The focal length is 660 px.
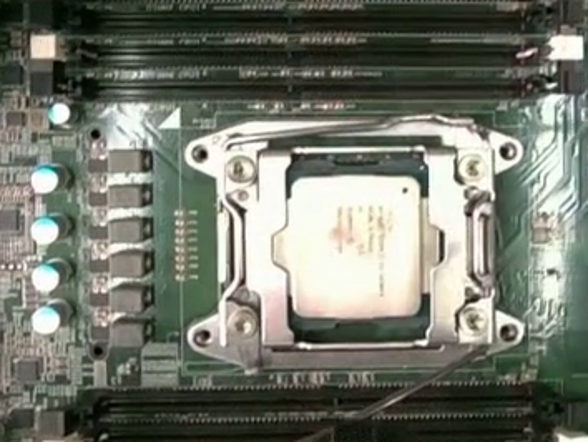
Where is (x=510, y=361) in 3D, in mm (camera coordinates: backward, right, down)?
(-206, 67, 43)

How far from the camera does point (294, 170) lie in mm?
197

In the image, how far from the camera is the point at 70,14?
185mm

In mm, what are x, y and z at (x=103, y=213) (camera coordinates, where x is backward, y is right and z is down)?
(-202, -57, -2)

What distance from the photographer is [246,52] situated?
0.639 ft

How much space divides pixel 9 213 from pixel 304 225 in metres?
0.090

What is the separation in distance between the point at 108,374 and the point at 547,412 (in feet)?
0.431

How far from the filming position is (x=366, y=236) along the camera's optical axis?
19.4cm

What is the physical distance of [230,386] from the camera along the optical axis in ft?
0.680

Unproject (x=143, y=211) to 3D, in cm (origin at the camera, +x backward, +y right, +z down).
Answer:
(-20.2, -4.5, -0.3)

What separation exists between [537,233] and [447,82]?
2.15 inches

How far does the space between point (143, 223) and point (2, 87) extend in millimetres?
60

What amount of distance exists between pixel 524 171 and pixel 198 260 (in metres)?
0.104

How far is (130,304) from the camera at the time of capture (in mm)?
198

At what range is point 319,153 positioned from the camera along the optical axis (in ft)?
0.642

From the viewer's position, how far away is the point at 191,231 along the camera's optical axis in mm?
203

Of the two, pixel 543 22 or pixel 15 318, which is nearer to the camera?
pixel 543 22

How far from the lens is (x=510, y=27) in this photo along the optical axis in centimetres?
19.2

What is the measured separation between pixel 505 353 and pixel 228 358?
0.086 metres
